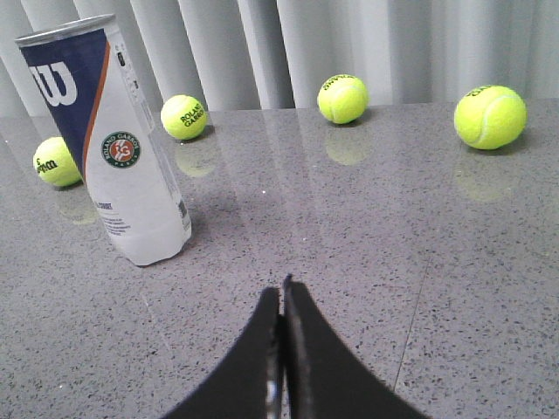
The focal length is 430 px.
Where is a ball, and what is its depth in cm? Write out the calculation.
Position in the image: (492, 113)
Edge pixels: (490, 85), (490, 148)
Size in pixels = 148 - 85 = 63 px
Real size ~ 6.4 cm
Distance from the camera = focal length * real size / size in pixels = 430 * 6.4 / 63 = 43.7 cm
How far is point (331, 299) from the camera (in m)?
0.320
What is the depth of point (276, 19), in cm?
68.5
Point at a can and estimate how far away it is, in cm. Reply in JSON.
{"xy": [79, 60], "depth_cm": 29.7}
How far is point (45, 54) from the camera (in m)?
0.291
